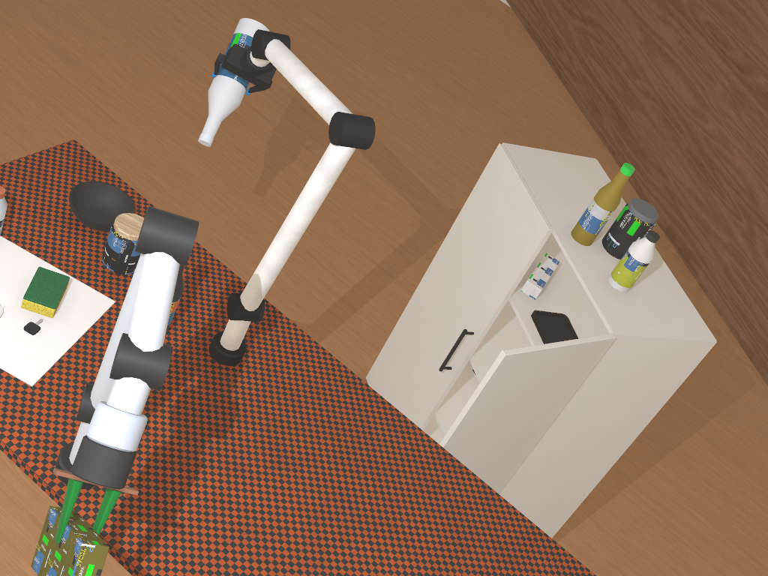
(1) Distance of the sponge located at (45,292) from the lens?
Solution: 218 cm.
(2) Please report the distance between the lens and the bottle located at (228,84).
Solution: 237 cm.
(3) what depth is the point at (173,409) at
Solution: 214 cm.
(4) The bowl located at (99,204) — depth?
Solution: 248 cm.
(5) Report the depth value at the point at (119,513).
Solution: 191 cm.
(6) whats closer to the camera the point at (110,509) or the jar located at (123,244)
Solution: The point at (110,509).
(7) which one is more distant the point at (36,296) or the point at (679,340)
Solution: The point at (679,340).
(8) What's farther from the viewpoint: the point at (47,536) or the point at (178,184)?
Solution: The point at (178,184).
